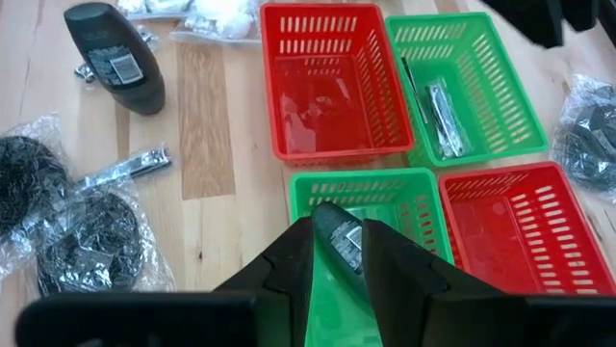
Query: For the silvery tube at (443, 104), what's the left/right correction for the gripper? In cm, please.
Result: right by 13.0cm
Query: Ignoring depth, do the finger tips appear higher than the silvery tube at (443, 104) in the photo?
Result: no
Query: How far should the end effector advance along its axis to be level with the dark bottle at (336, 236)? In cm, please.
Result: roughly 11.8cm
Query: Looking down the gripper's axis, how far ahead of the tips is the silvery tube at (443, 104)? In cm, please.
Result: roughly 23.5cm
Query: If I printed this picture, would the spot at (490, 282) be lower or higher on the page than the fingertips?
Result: lower
